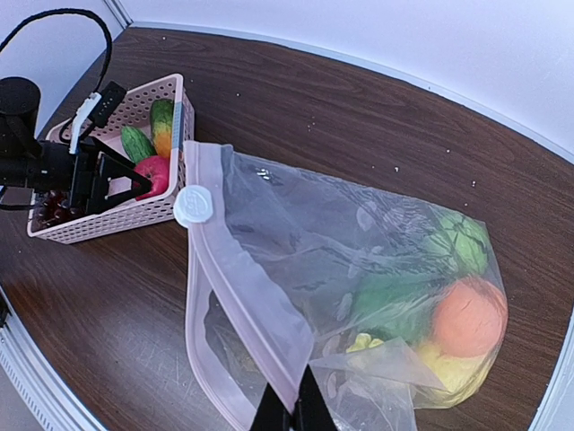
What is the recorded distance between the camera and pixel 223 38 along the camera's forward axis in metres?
0.538

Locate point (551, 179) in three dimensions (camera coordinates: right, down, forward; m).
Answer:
(0.399, -0.053, 0.347)

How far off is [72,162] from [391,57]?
0.482 m

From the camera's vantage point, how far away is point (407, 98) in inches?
16.75

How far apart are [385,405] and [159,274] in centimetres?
33.6

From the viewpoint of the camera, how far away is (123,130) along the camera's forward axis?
1.414 feet

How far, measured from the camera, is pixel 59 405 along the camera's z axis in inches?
13.17

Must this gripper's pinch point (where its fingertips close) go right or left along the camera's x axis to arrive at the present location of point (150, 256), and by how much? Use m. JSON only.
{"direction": "left", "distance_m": 0.203}

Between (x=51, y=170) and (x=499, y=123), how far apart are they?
0.612 metres

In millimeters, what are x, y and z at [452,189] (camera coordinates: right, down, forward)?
(215, -32, 367)

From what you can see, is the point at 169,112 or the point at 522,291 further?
the point at 169,112

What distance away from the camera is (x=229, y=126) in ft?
1.487

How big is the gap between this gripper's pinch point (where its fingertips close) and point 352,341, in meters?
0.245

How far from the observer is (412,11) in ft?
1.119

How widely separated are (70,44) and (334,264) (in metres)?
0.819

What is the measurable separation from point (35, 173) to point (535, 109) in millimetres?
677

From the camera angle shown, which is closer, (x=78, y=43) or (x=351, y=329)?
(x=351, y=329)

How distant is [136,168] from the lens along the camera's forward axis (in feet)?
1.203

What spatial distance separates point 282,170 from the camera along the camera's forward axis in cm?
40.7

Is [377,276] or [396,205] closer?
[377,276]

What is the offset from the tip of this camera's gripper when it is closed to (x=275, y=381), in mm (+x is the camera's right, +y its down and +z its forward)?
(-6, -8, -16)

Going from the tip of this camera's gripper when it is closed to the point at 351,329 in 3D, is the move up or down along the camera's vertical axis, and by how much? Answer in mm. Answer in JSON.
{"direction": "down", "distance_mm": 74}

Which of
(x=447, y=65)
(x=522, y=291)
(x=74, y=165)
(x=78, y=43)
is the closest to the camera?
(x=74, y=165)

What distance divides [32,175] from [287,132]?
0.341 m

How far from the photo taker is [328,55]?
1.566 feet

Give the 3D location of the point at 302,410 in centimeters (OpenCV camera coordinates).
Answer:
(0.3, 4.9, 6.5)

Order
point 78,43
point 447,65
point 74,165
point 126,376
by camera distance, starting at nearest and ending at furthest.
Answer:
point 74,165 → point 126,376 → point 447,65 → point 78,43
